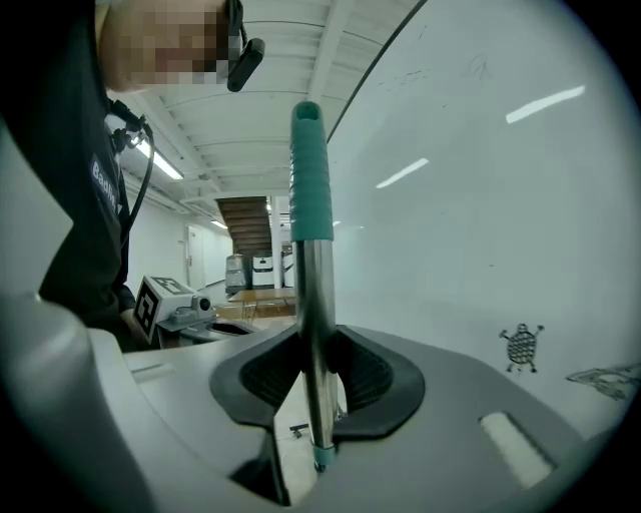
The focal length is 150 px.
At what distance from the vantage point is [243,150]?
188.4 centimetres

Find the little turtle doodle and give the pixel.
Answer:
(520, 347)

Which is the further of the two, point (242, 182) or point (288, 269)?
point (288, 269)

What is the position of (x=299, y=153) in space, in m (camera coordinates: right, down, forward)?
(-0.012, -0.053, 0.077)

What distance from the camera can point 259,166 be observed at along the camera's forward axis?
2.36 m

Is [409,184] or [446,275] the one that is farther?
[409,184]

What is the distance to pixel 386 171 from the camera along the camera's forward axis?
286mm

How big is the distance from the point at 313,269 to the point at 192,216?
5362 mm

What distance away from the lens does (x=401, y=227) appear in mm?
262

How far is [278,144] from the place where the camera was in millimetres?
1891

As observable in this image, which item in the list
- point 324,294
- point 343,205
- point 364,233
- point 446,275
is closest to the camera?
point 324,294

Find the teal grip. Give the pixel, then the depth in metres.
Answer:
(310, 169), 0.076 metres

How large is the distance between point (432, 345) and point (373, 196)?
322 millimetres

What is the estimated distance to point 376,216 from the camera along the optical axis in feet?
1.09

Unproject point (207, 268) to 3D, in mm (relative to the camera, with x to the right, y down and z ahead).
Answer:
(-3964, 714, 4515)

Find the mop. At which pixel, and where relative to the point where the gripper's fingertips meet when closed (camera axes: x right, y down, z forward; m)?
(312, 292), offset (0.003, -0.030, -0.029)

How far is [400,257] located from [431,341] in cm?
15.8

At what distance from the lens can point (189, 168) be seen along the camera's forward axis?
6.266 feet

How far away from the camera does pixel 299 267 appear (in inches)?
3.10

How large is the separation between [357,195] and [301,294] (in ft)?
1.25
